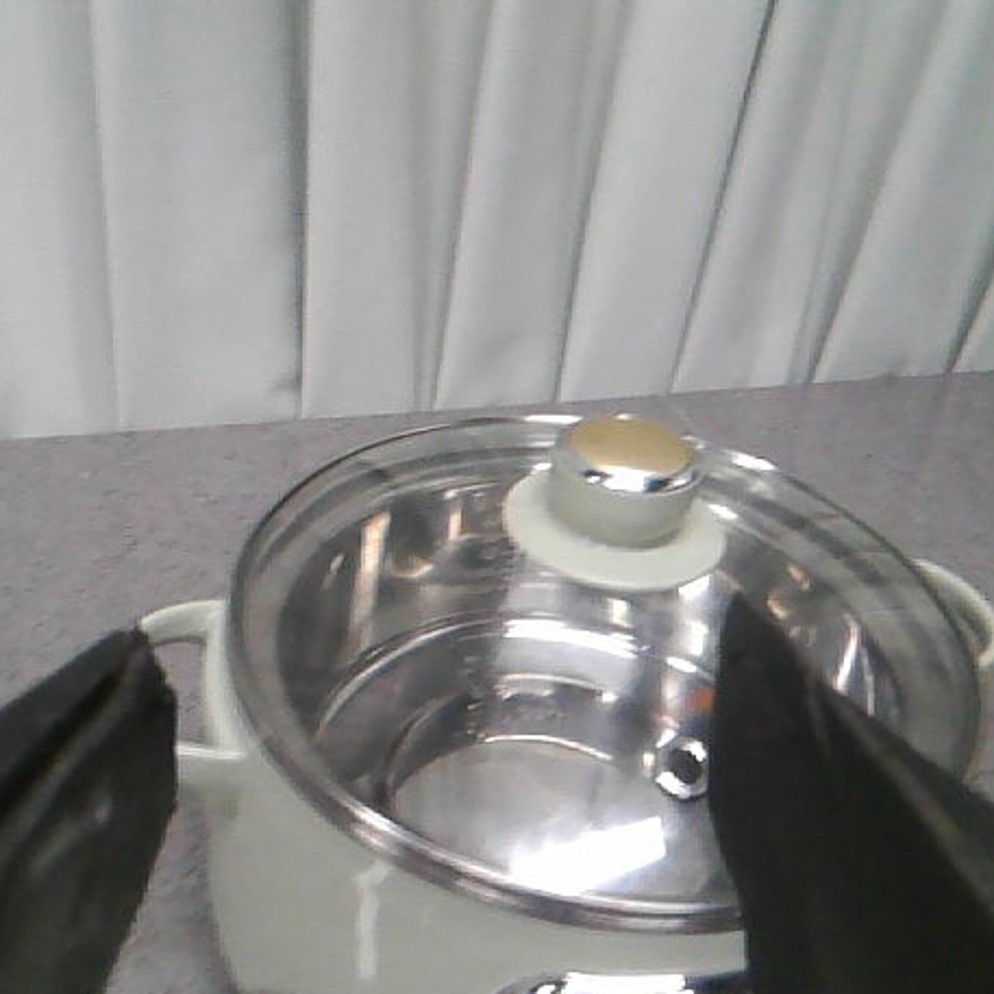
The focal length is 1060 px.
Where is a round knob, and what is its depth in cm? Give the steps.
Location: (625, 477)
Opposite edges: (551, 481), (697, 481)
Span in the image = 697 - 551 = 146 px
Physical span ~ 4.2 cm
Distance from the camera = focal length * physical span / span in the image = 1060 * 4.2 / 146 = 30.5 cm
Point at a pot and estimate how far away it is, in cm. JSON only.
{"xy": [383, 610], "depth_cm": 42.4}
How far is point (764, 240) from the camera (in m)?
0.766
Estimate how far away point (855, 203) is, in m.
0.778
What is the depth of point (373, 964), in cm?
27.3
